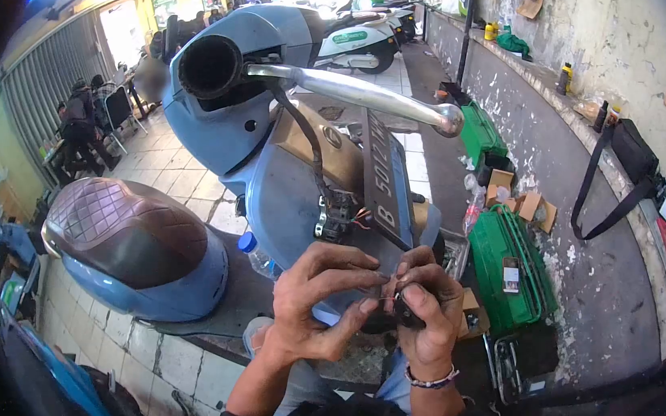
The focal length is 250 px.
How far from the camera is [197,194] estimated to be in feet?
5.561

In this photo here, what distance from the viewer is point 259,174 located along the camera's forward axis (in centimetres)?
28.7

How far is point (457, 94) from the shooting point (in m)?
2.117

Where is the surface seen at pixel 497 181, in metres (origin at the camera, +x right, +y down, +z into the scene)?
(1.008, -0.162, 1.277)

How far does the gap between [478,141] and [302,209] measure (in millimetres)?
1619

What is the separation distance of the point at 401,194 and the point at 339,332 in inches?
10.85

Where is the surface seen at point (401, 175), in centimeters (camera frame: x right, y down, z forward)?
(12.7, -6.0, 45.1)

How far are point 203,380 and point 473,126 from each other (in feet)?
7.622

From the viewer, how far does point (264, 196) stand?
0.929 ft

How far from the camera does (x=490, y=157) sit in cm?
134.0

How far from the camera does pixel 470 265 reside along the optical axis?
3.713 ft

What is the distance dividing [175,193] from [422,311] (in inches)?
84.59

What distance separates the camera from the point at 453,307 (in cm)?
22.0

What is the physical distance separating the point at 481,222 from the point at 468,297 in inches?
15.21

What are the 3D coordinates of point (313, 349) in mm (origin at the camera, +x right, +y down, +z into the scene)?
(-21, 134, 209)

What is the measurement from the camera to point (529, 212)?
2.972 feet

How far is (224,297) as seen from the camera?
79.2 centimetres
